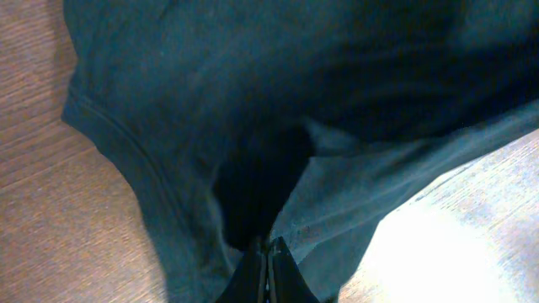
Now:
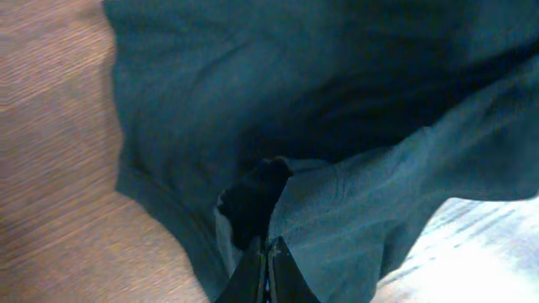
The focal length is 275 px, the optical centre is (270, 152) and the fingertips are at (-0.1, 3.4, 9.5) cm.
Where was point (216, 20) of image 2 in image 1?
out of view
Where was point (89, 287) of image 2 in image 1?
[45, 241]
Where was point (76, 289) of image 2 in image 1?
[28, 243]
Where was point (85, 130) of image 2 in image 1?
[35, 60]
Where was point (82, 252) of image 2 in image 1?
[34, 202]
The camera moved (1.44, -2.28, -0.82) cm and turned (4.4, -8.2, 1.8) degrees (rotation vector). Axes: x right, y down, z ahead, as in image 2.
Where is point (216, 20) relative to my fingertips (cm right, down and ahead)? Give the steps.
Same point in image 1: out of view, so can't triangulate
Estimated depth ≈ 20.2 cm
Right of the camera = (x − centre x) × depth ÷ focal length = (216 − 270) × 20.2 ÷ 275 = -4.0 cm
Down from the camera = (y − centre y) × depth ÷ focal length = (20 − 152) × 20.2 ÷ 275 = -9.7 cm
From the fingertips = (right, down, depth) − fingertips = (-4.0, -9.7, 20.2) − (-0.1, 3.4, 9.5) = (-3.9, -13.1, 10.7) cm
Between the fingers? no
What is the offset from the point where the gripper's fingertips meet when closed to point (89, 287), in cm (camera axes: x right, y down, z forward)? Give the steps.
Same point in image 1: (45, 241)
Lens distortion: small
With the camera's turn undone = (45, 241) rotated by (-4.4, 8.2, -1.8) degrees = (102, 261)
Parallax in y = 261 − 287 = -26 px
Pixels from centre = 261 − 152 = 109 px
Depth = (focal length × move down − pixels from centre × move ahead) ÷ parallax = (275 × (-2.28) − 109 × (-0.82)) ÷ (-26) = (-627 − (-89.38)) ÷ (-26) = -537.62 ÷ (-26) = 20.7 cm
Right of the camera ≈ -13.8 cm
Down from the camera ≈ 10.4 cm
From the fingertips = (right, down, depth) − fingertips = (-13.8, 10.4, 20.7) − (-0.1, 3.4, 9.5) = (-13.7, 7.0, 11.2) cm
Between the fingers? no
